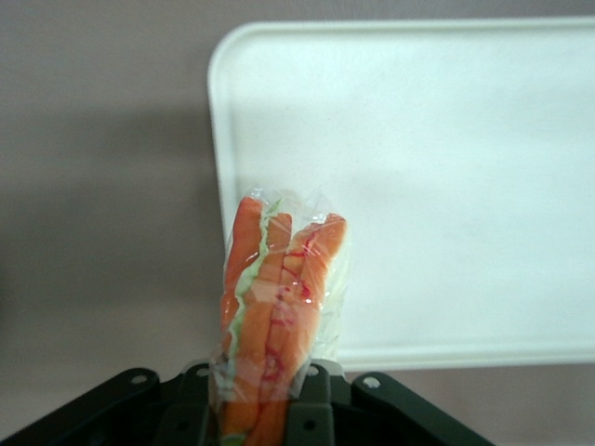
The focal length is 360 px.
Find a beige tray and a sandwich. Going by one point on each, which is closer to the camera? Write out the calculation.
Beige tray: pixel (418, 186), depth: about 26.2 cm
Sandwich: pixel (280, 297), depth: about 12.3 cm
Depths: 12.3 < 26.2
Closer to the camera: sandwich
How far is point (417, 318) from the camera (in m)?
0.31
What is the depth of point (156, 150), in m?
0.25
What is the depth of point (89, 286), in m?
0.29
